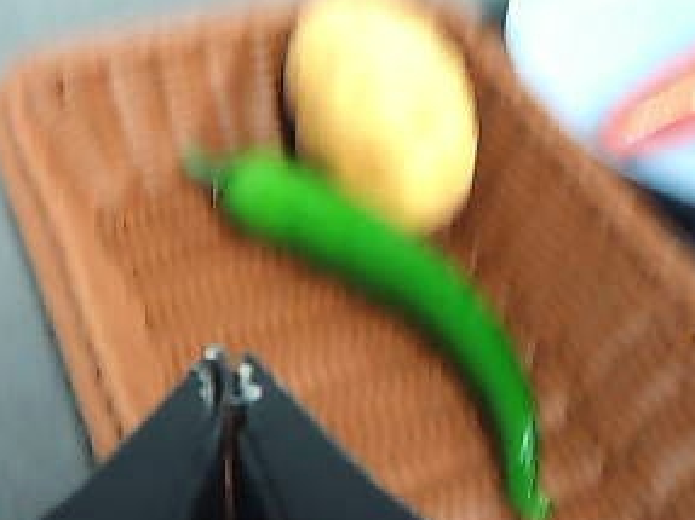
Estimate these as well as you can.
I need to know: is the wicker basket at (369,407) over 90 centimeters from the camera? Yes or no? no
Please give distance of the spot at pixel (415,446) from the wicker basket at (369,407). The spot at pixel (415,446) and the wicker basket at (369,407) are 1.9 centimeters apart.
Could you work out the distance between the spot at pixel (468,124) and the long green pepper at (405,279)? A string stretched from the spot at pixel (468,124) to the long green pepper at (405,279) would measure 6.6 centimeters.
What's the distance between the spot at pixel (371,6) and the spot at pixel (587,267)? The vector from the spot at pixel (371,6) to the spot at pixel (587,267) has a length of 12.2 centimeters.
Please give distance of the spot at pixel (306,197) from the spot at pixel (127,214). The real-world distance between the spot at pixel (306,197) and the spot at pixel (127,214) is approximately 7.7 centimeters.
